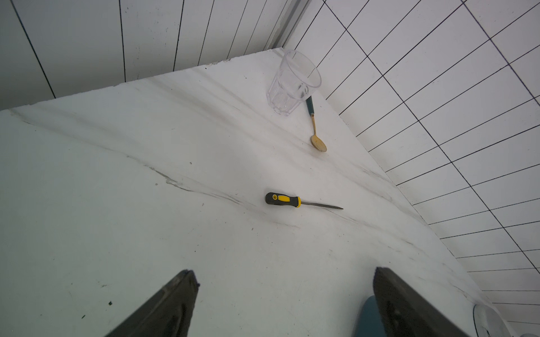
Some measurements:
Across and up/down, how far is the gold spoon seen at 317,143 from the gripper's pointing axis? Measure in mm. Right by 86 mm, down by 49 mm.
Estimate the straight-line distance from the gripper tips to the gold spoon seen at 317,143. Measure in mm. Approximately 338 mm.
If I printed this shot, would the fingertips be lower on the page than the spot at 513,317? No.
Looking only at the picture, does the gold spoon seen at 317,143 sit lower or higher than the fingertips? Higher.
